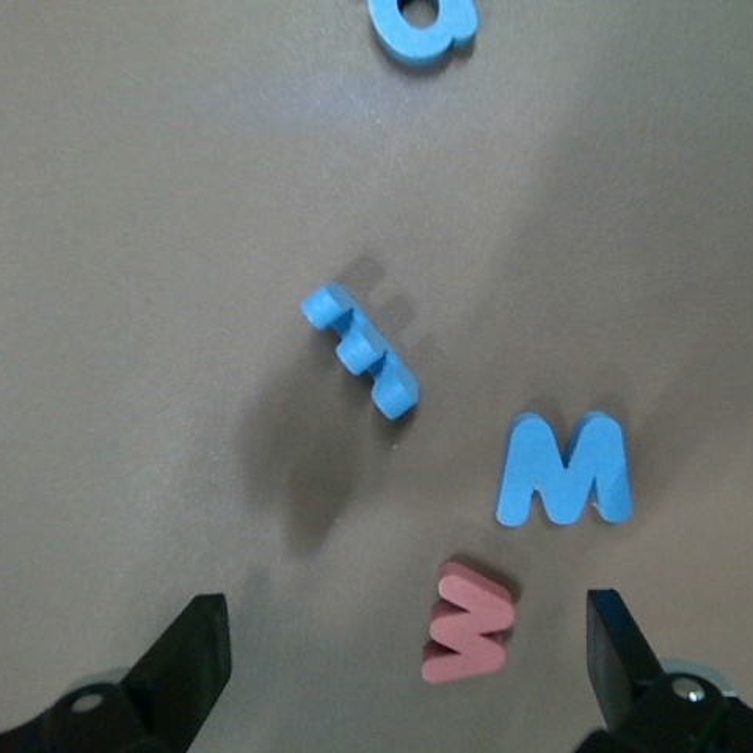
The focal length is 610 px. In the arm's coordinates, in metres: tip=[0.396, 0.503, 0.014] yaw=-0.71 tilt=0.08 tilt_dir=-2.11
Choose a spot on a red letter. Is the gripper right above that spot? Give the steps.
Red letter: at (469, 623)
Spot straight below the gripper: (411, 568)
Gap right in the picture ~ 0.017 m
Gap up in the picture ~ -0.015 m
Picture right, in the arm's axes = (cos(yaw), sin(yaw)) = (cos(-0.71), sin(-0.71)) = (0.758, -0.652)
Picture up, in the arm's axes = (-sin(yaw), cos(yaw)) = (0.652, 0.758)
Move = gap right * picture right + gap up * picture up = 0.017 * (0.758, -0.652) + (-0.015) * (0.652, 0.758) = (0.003, -0.022) m
New position = tip + move = (0.396, 0.503) + (0.003, -0.022) = (0.399, 0.481) m
Distance to move = sqrt(0.003**2 + (-0.022)**2) = 0.022 m
Lined up (within 0.02 m)? 0.022 >= 0.02, so no
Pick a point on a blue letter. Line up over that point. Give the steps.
Blue letter: at (360, 350)
Spot straight below the gripper: (411, 568)
Gap right in the picture ~ -0.010 m
Gap up in the picture ~ 0.069 m
Picture right, in the arm's axes = (cos(yaw), sin(yaw)) = (cos(-0.71), sin(-0.71)) = (0.758, -0.652)
Picture up, in the arm's axes = (-sin(yaw), cos(yaw)) = (0.652, 0.758)
Move = gap right * picture right + gap up * picture up = -0.010 * (0.758, -0.652) + 0.069 * (0.652, 0.758) = (0.037, 0.059) m
New position = tip + move = (0.396, 0.503) + (0.037, 0.059) = (0.433, 0.562) m
Distance to move = sqrt(0.037**2 + 0.059**2) = 0.070 m
Lined up to begin with (within 0.02 m)? 0.070 >= 0.02, so no
